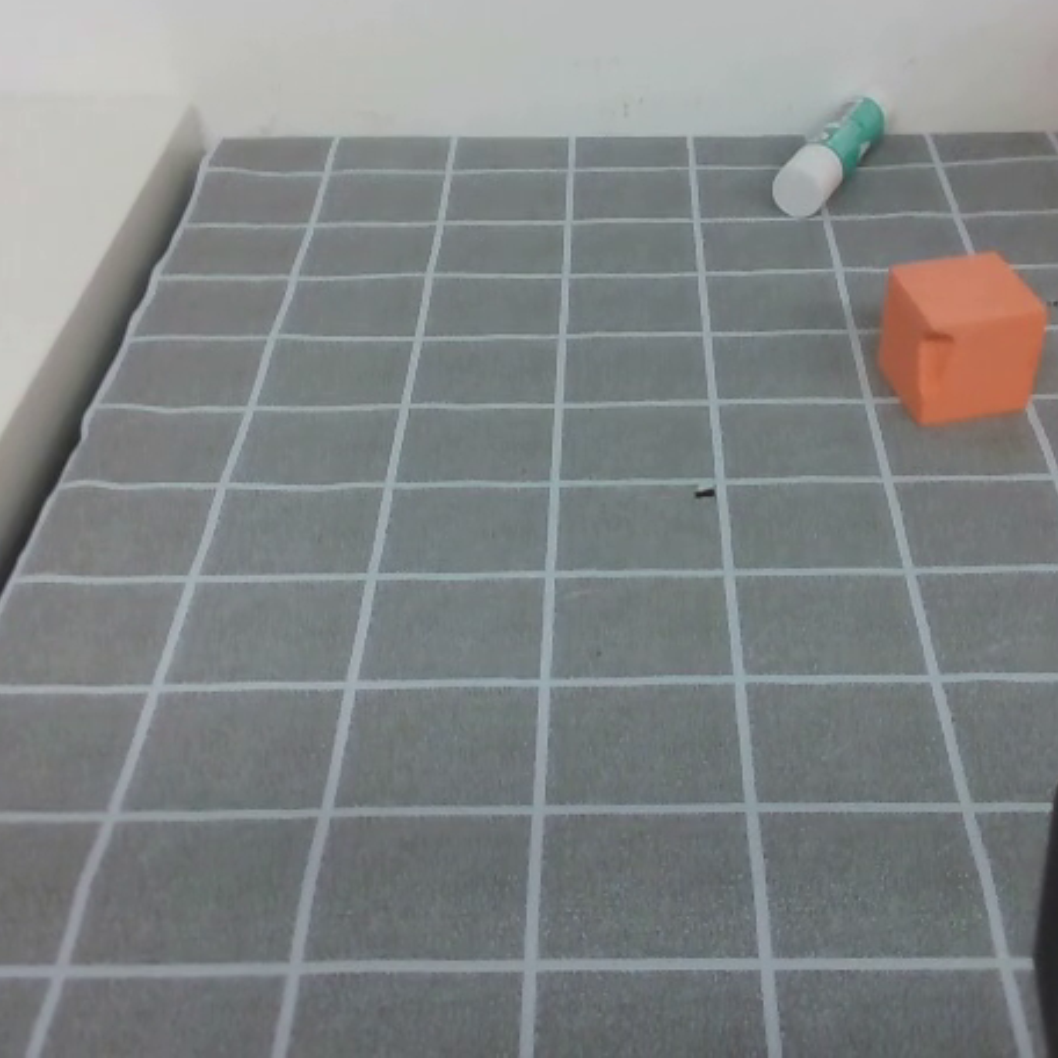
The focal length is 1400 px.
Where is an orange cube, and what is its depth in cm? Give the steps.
Pixel: (964, 321)
Edges: (881, 349), (1044, 328)
Size in the image = sqrt((1044 - 881)**2 + (349 - 328)**2) = 164 px
True size ~ 5.1 cm
Distance = focal length * true size / size in the image = 1400 * 5.1 / 164 = 43.5 cm
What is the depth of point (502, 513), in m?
0.406
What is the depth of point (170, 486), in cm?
41.7
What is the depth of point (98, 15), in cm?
56.6
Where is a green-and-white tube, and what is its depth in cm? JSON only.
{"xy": [813, 175], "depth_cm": 52.4}
